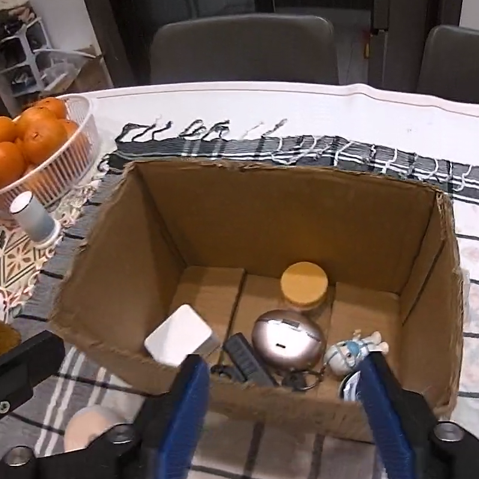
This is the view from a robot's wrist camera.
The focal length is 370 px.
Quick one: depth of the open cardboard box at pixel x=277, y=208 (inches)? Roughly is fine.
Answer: 11 inches
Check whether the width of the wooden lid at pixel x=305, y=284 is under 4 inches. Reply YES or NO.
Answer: YES
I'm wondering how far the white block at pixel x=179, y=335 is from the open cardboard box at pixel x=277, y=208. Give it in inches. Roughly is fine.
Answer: 5 inches
